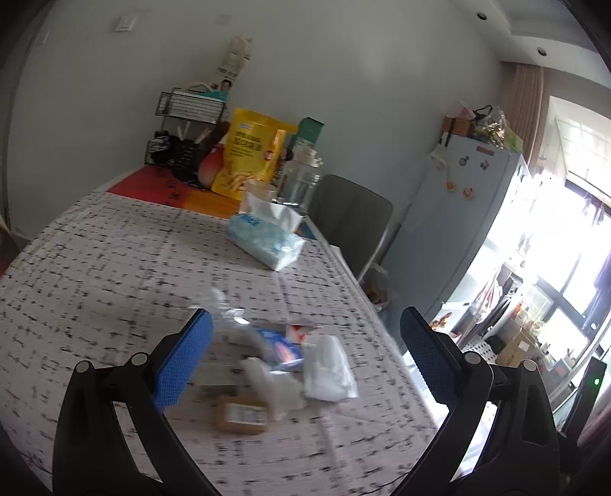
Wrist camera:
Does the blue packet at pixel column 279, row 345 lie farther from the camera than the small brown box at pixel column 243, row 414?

Yes

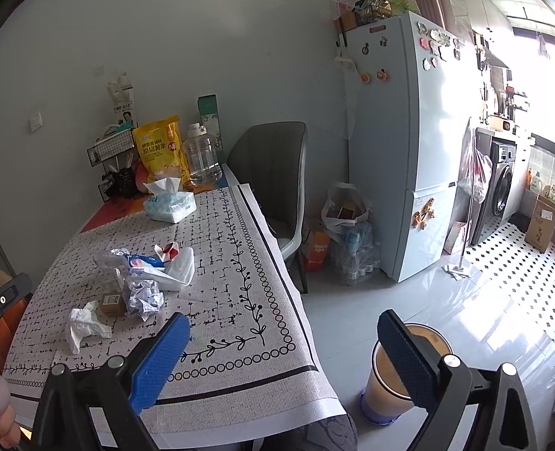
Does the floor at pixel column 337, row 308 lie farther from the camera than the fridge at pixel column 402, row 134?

Yes

